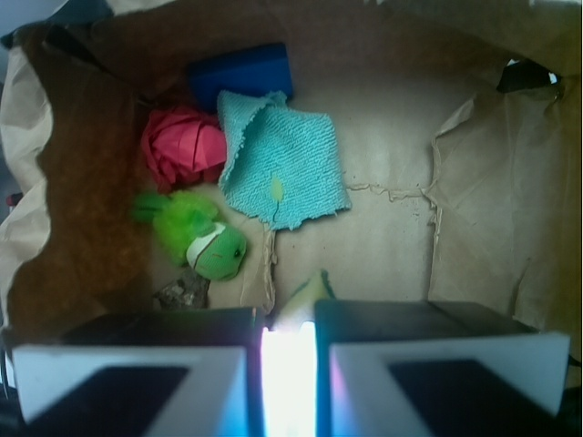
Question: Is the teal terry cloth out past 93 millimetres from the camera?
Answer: yep

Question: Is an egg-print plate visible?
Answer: nope

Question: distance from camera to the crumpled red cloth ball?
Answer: about 165 millimetres

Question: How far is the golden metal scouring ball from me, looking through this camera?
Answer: I'd need a view that shows the golden metal scouring ball, and this one doesn't.

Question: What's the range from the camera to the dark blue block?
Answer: about 166 millimetres

